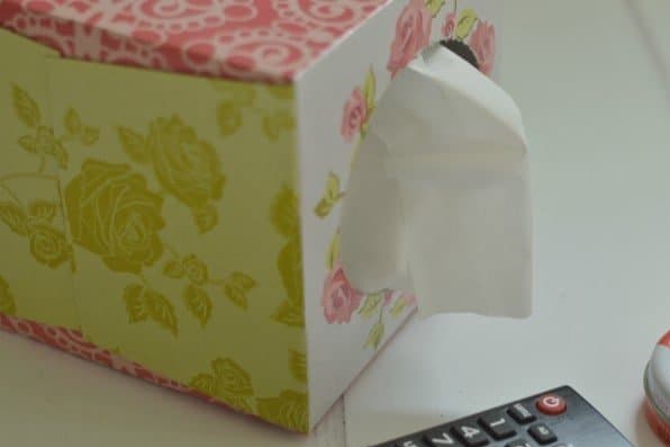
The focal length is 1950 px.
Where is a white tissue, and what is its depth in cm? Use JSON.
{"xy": [442, 193], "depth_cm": 54.3}
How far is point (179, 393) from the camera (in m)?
0.544
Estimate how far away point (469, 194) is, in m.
0.542
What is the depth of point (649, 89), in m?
0.703
